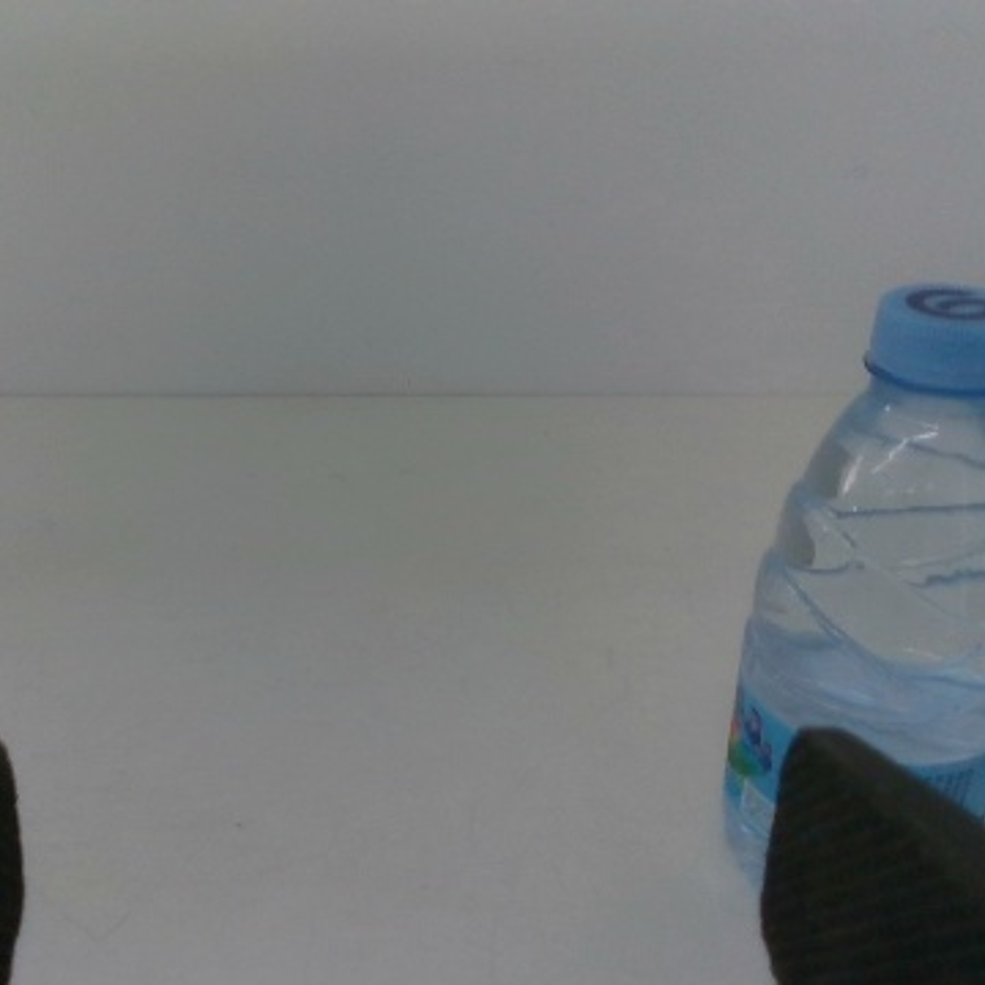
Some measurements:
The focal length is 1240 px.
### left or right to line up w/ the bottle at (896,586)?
It's right for the bottle at (896,586).

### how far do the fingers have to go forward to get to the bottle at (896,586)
Roughly 145mm.

